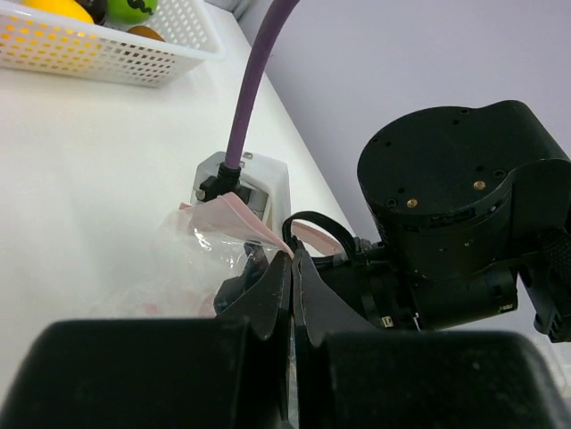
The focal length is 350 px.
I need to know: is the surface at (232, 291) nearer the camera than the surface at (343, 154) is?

yes

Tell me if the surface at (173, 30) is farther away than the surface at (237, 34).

no

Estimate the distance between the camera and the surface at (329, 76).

70.0 centimetres

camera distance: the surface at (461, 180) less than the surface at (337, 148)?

yes

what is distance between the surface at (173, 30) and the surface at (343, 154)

37.4 centimetres

